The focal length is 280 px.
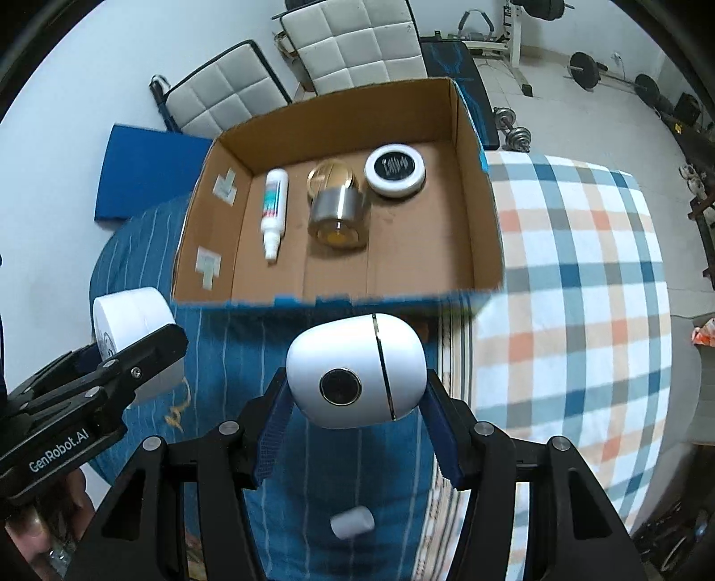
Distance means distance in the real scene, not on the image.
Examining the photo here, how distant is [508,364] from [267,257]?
1.097ft

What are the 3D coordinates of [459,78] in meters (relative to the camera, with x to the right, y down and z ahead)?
(0.536, -1.159, 0.981)

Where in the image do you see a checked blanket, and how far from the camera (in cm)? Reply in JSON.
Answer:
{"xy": [581, 291], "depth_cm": 25.2}

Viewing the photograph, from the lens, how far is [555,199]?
279 mm

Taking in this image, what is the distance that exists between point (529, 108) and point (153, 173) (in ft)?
6.126

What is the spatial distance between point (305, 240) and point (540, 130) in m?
1.545

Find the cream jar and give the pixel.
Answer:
(130,326)

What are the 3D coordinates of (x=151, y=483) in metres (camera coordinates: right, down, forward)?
(-0.055, 0.049, 0.047)

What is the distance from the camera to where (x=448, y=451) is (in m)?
0.074

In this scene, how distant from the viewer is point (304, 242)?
1.206 ft

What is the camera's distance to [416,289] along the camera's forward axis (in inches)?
12.33

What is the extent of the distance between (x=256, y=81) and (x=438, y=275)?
3.033 feet

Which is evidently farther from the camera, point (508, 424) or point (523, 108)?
point (523, 108)

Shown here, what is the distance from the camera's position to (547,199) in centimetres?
28.3

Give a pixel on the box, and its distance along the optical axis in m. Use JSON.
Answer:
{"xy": [481, 233], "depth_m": 0.243}

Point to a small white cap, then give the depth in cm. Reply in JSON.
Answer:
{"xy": [352, 522], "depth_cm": 24.2}

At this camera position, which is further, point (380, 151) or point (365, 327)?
point (380, 151)

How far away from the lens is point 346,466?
0.269 m

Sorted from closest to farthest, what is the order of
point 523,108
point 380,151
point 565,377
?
1. point 565,377
2. point 380,151
3. point 523,108

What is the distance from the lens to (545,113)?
103.1 cm

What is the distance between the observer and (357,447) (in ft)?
0.889
